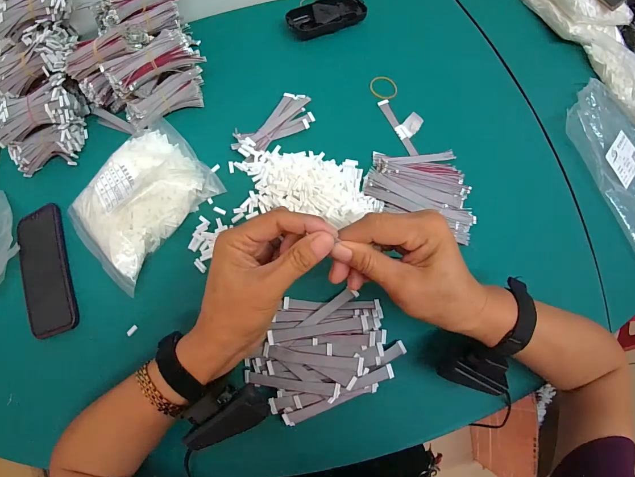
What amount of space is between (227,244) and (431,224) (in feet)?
0.454

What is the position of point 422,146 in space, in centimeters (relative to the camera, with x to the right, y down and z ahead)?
(12.0, -9.9, 37.1)

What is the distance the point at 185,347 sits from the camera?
0.764 ft

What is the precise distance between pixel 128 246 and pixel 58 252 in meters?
0.121

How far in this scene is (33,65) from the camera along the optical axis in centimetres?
26.5

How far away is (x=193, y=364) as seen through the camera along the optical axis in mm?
227

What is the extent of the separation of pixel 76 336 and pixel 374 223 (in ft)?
1.073

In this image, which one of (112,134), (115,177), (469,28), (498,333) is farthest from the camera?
(469,28)

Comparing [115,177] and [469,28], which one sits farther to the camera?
[469,28]

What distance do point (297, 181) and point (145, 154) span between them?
0.545 ft

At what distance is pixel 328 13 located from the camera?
40.4 centimetres

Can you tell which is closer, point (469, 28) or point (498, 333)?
point (498, 333)

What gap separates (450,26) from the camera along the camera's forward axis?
16.66 inches

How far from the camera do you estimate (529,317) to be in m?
0.239

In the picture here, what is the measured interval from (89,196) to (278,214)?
229 mm

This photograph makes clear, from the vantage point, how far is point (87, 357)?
287mm

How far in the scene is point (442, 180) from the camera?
0.351 metres

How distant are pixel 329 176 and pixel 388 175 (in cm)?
6.0

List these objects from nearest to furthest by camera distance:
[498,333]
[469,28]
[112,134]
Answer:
[498,333] → [112,134] → [469,28]

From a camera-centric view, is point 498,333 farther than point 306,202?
No

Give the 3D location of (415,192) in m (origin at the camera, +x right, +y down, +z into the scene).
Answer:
(0.101, -0.045, 0.345)

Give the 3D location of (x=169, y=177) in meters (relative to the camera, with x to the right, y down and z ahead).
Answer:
(-0.154, -0.063, 0.337)

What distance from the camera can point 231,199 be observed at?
352 mm
